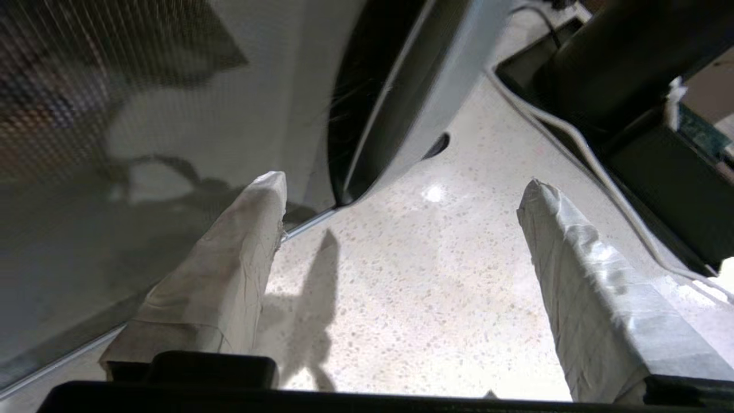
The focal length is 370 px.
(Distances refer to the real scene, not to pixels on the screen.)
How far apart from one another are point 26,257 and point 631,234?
52.2cm

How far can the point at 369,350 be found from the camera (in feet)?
0.913

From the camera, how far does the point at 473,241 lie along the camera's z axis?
347 mm

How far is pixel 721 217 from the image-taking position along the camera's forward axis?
0.380 meters

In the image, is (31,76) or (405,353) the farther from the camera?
(405,353)

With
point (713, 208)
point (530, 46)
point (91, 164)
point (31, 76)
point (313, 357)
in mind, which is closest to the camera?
point (31, 76)

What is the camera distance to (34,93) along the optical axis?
100mm

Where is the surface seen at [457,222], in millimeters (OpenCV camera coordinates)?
(86, 14, 352)

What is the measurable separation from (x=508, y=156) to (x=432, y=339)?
228mm

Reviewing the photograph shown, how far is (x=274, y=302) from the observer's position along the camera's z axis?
27.6 centimetres

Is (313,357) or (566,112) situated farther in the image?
(566,112)

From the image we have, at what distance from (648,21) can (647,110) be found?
0.105 meters

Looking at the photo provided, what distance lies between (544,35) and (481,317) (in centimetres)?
43.9

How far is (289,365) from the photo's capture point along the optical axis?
0.260 metres

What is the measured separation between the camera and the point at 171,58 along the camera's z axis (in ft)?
0.392

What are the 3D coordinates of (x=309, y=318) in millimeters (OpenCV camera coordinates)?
(-43, 84, 278)

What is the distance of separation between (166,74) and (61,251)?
9.3 centimetres

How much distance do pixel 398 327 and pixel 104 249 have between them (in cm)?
20.5

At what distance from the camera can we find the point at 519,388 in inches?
11.61

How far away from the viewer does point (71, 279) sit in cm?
17.2

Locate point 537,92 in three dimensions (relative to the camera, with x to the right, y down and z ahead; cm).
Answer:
(22.0, -15.0, 47.5)

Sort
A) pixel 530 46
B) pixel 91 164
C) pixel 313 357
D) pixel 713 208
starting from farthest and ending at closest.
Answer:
1. pixel 530 46
2. pixel 713 208
3. pixel 313 357
4. pixel 91 164

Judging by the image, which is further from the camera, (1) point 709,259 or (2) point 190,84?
(1) point 709,259
